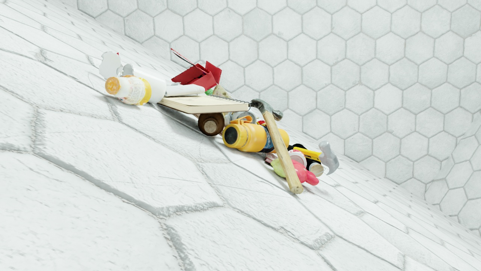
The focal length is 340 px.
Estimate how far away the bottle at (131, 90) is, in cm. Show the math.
Opposite edges: (105, 87), (151, 92)
Real size across the view ≈ 9.9 cm
Apparent size = √((151 - 105)² + (92 - 87)²) = 46 px
Depth = focal length · real size / apparent size = 340 · 9.9 / 46 = 73.2 cm
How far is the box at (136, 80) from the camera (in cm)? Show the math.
Opposite edges: (100, 64), (160, 100)
Real size across the view ≈ 17.5 cm
Apparent size = √((160 - 100)² + (100 - 64)²) = 70 px
Depth = focal length · real size / apparent size = 340 · 17.5 / 70 = 85.0 cm
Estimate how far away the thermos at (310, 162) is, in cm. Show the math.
Opposite edges: (293, 145), (322, 174)
Real size across the view ≈ 13.9 cm
Apparent size = √((322 - 293)² + (174 - 145)²) = 41 px
Depth = focal length · real size / apparent size = 340 · 13.9 / 41 = 115.3 cm
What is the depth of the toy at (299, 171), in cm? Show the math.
Opposite edges: (270, 164), (317, 178)
Real size across the view ≈ 12.5 cm
Apparent size = √((317 - 270)² + (178 - 164)²) = 49 px
Depth = focal length · real size / apparent size = 340 · 12.5 / 49 = 86.7 cm
